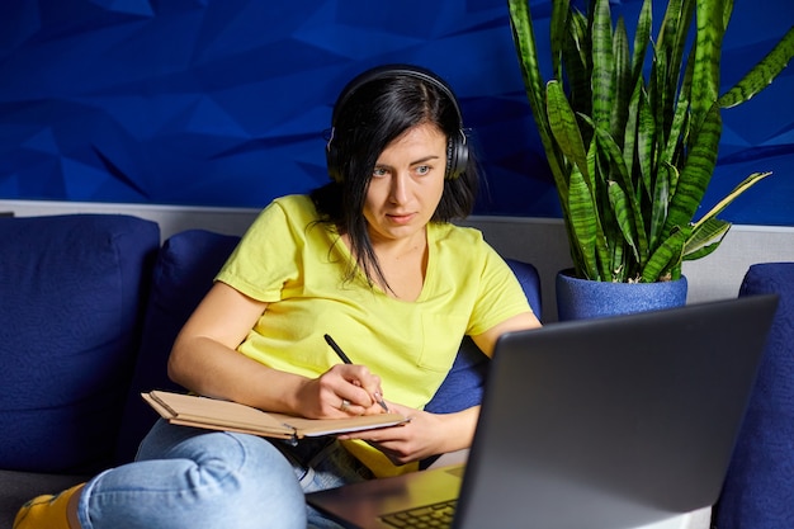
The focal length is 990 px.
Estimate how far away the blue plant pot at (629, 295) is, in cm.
172.6
